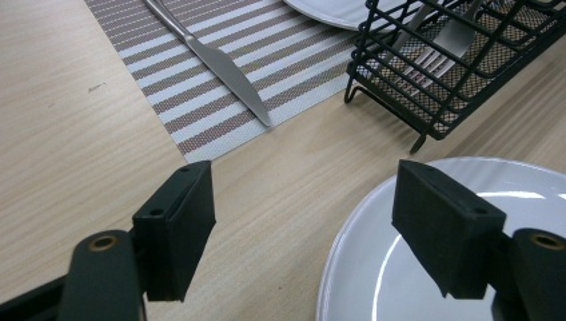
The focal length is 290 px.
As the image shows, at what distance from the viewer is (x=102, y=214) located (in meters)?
0.173

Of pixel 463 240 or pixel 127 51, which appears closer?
pixel 463 240

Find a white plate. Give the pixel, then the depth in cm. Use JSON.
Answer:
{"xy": [534, 194], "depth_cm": 16.8}

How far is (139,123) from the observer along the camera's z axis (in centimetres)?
21.2

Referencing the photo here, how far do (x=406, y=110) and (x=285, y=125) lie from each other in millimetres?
83

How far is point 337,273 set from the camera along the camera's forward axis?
138 millimetres

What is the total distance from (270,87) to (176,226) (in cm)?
18.2

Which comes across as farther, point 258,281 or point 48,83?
point 48,83

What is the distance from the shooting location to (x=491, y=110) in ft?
0.748

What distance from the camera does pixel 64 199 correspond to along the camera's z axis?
17.8 cm

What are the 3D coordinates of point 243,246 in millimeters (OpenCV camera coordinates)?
(-22, 49, 165)

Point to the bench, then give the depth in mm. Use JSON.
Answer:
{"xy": [72, 121], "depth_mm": 212}

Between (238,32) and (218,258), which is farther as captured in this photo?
(238,32)

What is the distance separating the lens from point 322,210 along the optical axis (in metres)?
0.178

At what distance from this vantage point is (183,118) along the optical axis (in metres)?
0.216

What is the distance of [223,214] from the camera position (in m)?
0.175

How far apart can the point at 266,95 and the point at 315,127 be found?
0.161ft

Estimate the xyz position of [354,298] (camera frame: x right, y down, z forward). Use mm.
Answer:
(35, 67, 140)
